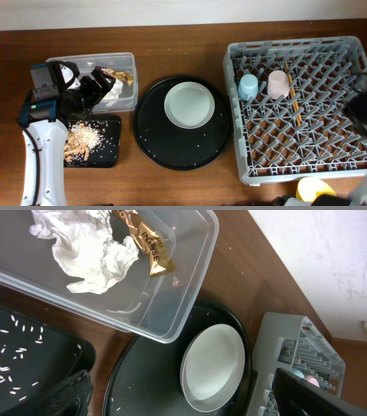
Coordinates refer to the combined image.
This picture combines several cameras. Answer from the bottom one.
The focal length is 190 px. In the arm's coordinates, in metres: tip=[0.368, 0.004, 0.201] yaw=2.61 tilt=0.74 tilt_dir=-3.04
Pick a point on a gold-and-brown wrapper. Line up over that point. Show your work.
Gold-and-brown wrapper: pixel (146, 241)
Going straight down, the gripper lands at: (94, 330)
Offset right in the picture ≈ 0.067 m
Offset up in the picture ≈ 0.133 m
Picture right, in the arm's axes = (cos(yaw), sin(yaw)) = (cos(2.61), sin(2.61)) = (-0.862, 0.507)
Picture up, in the arm's axes = (-sin(yaw), cos(yaw)) = (-0.507, -0.862)
Move = offset right × picture right + offset up × picture up = 0.067 × (-0.862, 0.507) + 0.133 × (-0.507, -0.862) = (-0.125, -0.081) m
Goal = tip + move = (0.368, 0.004) + (-0.125, -0.081) = (0.243, -0.077) m
Length of the move = √((-0.125)² + (-0.081)²) = 0.149 m
Lined up before the move (within 0.02 m)? 0.149 ≥ 0.02, so no
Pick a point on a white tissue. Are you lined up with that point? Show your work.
White tissue: pixel (86, 246)
Going straight down, the gripper lands at: (94, 330)
Offset right in the picture ≈ -0.015 m
Offset up in the picture ≈ 0.108 m
Picture right, in the arm's axes = (cos(yaw), sin(yaw)) = (cos(2.61), sin(2.61)) = (-0.862, 0.507)
Picture up, in the arm's axes = (-sin(yaw), cos(yaw)) = (-0.507, -0.862)
Move = offset right × picture right + offset up × picture up = -0.015 × (-0.862, 0.507) + 0.108 × (-0.507, -0.862) = (-0.042, -0.101) m
Goal = tip + move = (0.368, 0.004) + (-0.042, -0.101) = (0.326, -0.097) m
Length of the move = √((-0.042)² + (-0.101)²) = 0.109 m
Lined up (within 0.02 m)? 0.109 ≥ 0.02, so no
